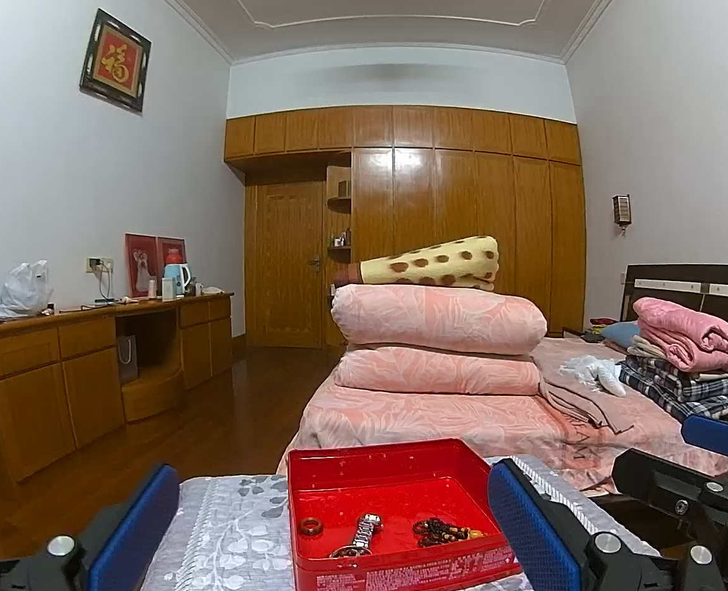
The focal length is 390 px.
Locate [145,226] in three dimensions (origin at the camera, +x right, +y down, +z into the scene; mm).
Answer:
(-1573, -557, 2484)

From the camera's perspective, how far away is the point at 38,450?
3.388ft

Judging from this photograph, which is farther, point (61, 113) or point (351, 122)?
point (351, 122)

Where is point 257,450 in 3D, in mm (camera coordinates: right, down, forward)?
(-485, 705, 1616)

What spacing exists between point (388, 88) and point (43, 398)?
3789mm

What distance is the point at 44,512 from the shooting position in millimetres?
845

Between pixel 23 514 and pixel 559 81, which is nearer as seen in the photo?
pixel 23 514

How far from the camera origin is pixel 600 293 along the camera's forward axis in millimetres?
3042

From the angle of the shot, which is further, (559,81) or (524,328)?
(559,81)

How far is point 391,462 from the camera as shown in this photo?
503mm

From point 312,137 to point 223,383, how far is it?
245.9 centimetres

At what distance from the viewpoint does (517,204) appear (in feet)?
11.21

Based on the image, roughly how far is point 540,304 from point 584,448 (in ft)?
9.24

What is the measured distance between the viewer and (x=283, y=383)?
2.73 meters

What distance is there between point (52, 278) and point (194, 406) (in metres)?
1.16

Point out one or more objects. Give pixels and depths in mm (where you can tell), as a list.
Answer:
- dark bead bracelet [443, 531]
- silver watch [364, 532]: 371 mm
- red tin box [400, 581]: 273 mm
- brown ring [312, 526]

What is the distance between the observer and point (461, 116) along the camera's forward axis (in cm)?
343.6

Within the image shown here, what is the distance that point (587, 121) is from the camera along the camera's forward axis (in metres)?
3.11
